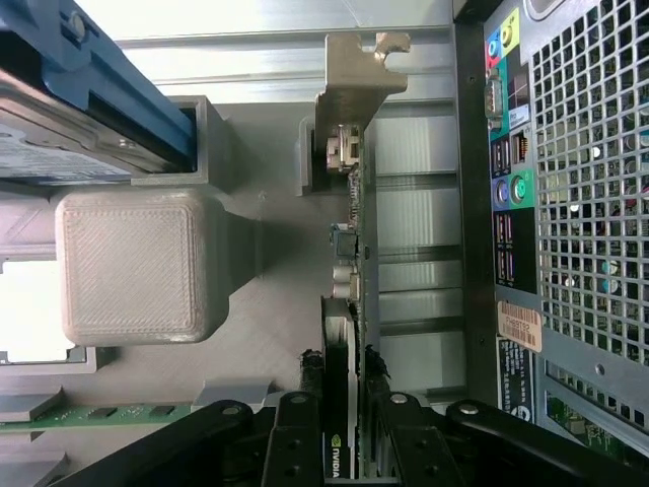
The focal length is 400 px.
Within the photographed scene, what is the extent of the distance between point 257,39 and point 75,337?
0.629 ft

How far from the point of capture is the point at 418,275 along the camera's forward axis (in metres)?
0.219

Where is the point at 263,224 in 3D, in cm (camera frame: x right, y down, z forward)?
(-3.2, -1.2, 21.0)

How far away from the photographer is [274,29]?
21.3cm

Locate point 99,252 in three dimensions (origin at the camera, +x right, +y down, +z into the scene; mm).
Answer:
(-40, 1, 70)

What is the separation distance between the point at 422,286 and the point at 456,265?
0.073ft

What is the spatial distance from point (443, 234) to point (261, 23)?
151mm

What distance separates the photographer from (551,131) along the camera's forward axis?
152 mm

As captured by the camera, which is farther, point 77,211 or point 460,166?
point 460,166

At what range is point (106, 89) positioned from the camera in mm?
102

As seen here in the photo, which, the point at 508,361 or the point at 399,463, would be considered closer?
the point at 399,463

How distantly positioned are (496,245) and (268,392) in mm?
136

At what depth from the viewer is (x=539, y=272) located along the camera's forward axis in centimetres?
16.3

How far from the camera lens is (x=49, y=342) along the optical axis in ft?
0.632

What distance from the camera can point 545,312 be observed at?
0.161 meters

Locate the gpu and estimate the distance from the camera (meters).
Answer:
(343, 325), 0.142 meters

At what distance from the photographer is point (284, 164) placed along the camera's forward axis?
0.686ft

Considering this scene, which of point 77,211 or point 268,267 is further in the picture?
point 268,267
